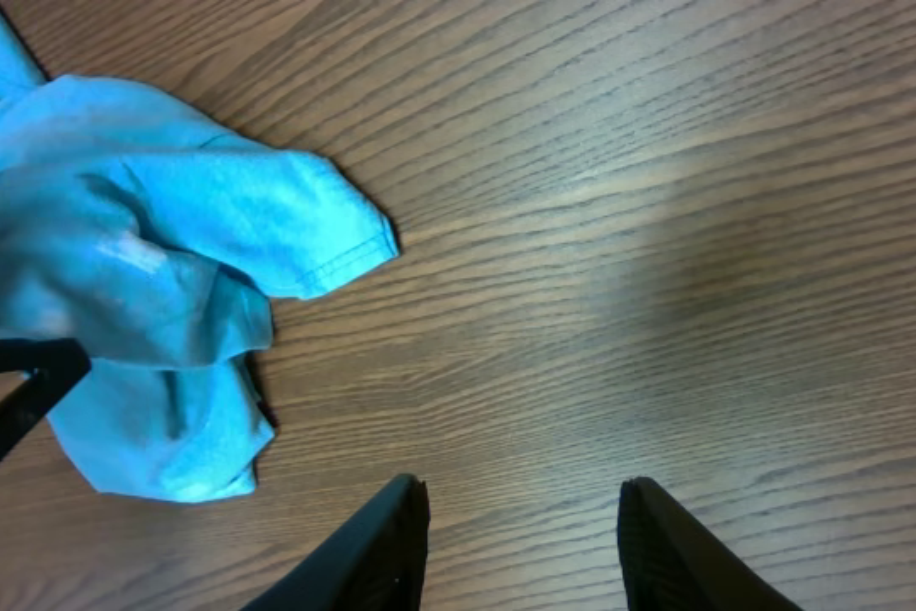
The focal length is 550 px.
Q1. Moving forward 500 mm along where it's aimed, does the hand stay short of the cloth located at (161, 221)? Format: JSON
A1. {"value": false}

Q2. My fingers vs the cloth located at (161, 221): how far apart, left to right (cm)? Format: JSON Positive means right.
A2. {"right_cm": -18.2}

